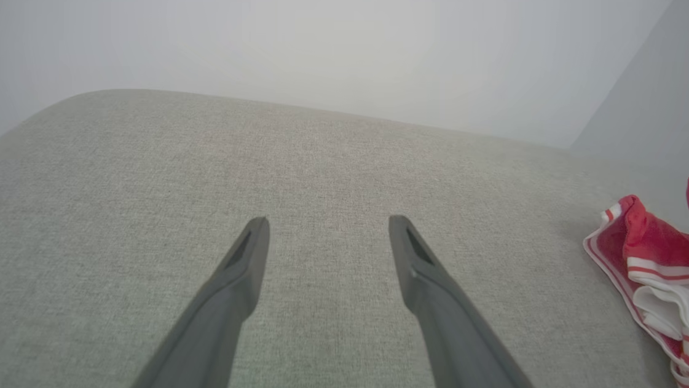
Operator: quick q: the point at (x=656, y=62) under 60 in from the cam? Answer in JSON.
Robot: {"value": true}
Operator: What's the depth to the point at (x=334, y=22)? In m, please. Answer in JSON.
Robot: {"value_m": 0.522}
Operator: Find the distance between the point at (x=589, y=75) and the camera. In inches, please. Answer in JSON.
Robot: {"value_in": 24.4}
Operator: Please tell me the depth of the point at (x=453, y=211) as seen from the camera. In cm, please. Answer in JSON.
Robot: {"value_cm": 27.7}
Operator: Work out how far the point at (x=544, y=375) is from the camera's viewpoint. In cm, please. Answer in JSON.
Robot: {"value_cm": 18.9}
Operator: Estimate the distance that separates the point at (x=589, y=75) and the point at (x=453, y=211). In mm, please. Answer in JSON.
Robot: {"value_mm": 599}
